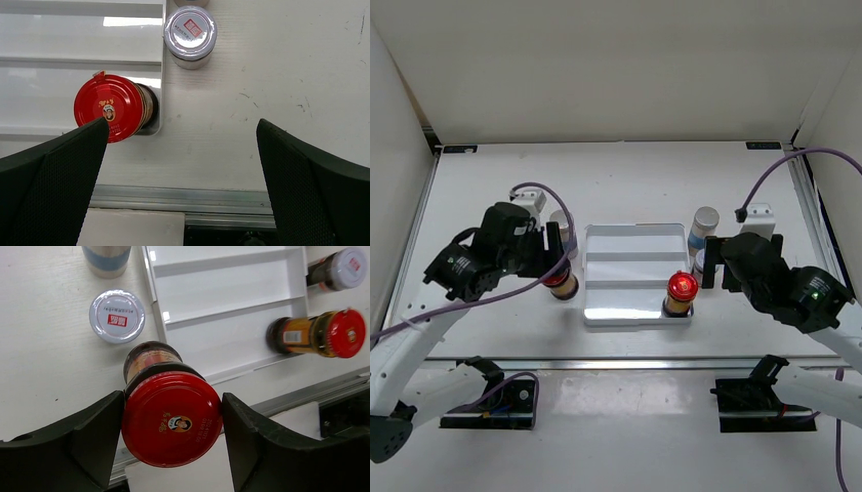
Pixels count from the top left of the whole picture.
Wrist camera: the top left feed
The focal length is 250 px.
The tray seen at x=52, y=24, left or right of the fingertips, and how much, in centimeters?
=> Close to 20.8 cm left.
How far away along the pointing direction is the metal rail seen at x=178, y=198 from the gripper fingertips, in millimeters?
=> 36 mm along the approach axis.
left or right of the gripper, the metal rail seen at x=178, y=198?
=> For the metal rail seen at x=178, y=198, it's left.
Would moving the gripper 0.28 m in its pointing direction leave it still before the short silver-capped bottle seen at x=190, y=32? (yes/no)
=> No
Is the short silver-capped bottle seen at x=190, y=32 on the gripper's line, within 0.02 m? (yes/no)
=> No
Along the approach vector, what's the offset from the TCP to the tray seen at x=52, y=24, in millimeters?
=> The tray seen at x=52, y=24: 239 mm.
